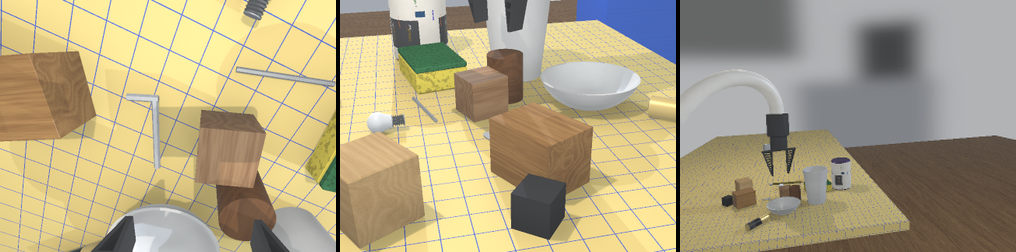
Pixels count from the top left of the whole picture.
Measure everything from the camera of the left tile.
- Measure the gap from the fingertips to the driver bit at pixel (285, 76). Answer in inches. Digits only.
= 4.7
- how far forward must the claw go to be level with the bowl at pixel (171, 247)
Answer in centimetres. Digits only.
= 9.3
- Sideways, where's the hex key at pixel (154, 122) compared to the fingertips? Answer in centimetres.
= 3.1 to the left
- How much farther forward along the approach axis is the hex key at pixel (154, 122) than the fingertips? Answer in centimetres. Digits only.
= 8.7
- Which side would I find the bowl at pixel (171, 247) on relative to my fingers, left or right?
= left
